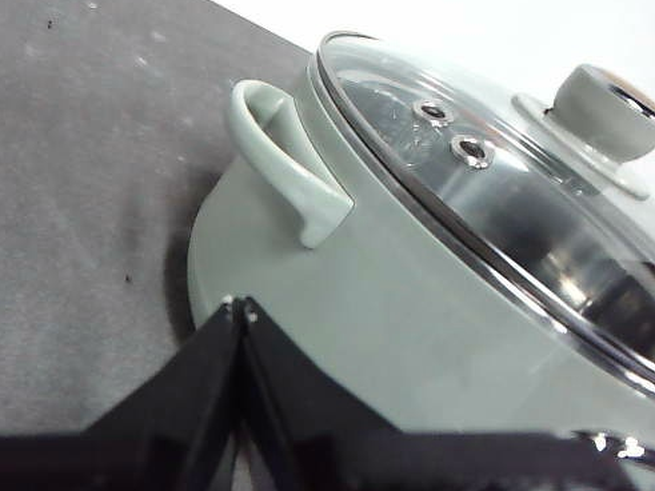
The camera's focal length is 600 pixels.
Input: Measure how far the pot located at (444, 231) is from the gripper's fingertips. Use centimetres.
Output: 9.0
